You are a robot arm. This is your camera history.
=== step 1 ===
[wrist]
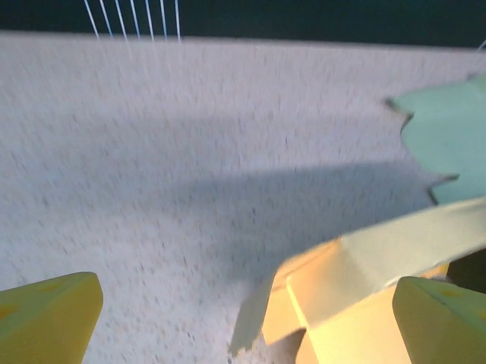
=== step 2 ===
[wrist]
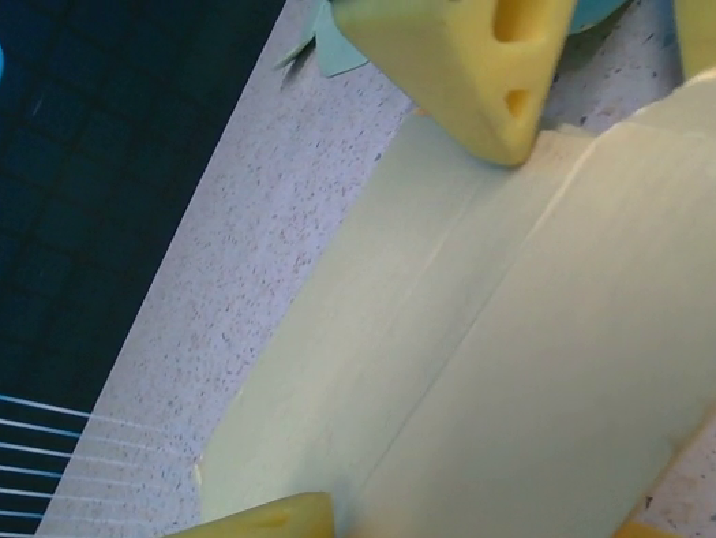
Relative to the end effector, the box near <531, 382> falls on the right.
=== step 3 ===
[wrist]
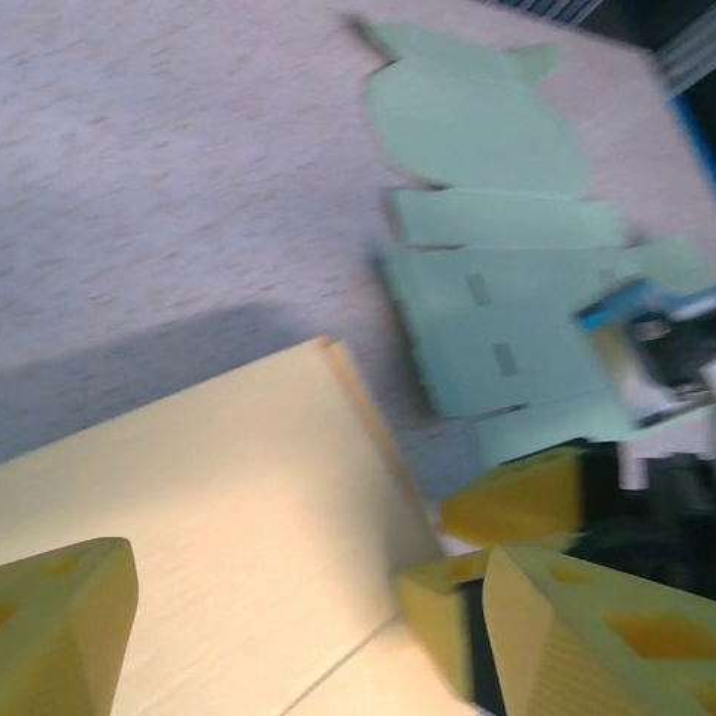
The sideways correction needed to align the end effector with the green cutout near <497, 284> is 0.11 m to the right.
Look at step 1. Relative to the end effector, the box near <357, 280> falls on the right.
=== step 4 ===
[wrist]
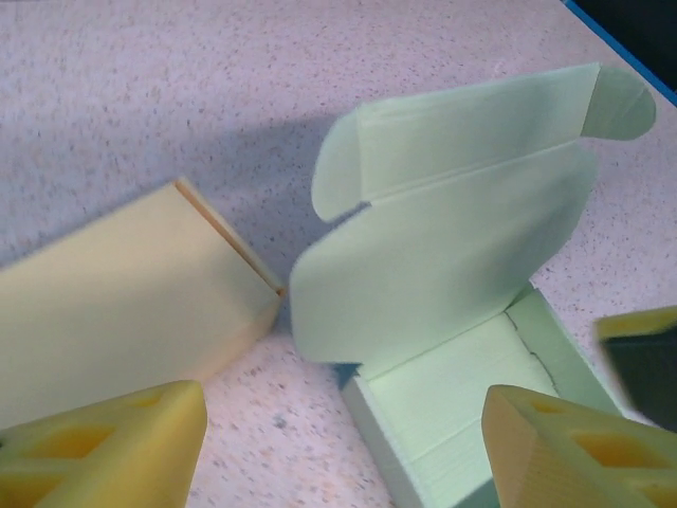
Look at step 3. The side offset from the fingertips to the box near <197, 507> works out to 0.04 m to the left.
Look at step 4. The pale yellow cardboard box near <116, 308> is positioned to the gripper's left.
